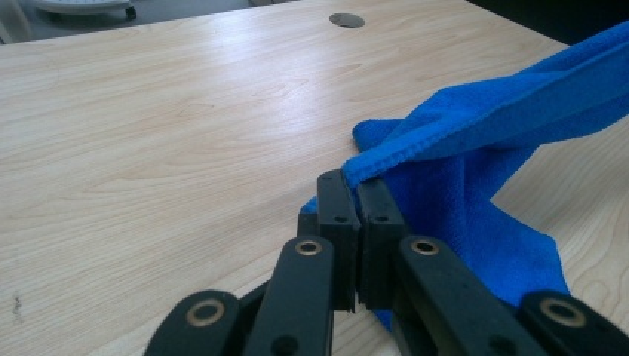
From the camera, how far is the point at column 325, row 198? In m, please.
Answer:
It's about 0.092 m away.
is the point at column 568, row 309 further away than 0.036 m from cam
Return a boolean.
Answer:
true
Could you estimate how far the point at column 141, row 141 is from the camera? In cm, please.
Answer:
It's roughly 24.6 cm from the lens.
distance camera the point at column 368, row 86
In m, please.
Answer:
Roughly 0.329 m.
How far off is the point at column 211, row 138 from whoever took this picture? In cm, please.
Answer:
Around 25.5 cm.
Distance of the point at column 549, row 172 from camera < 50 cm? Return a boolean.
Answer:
true
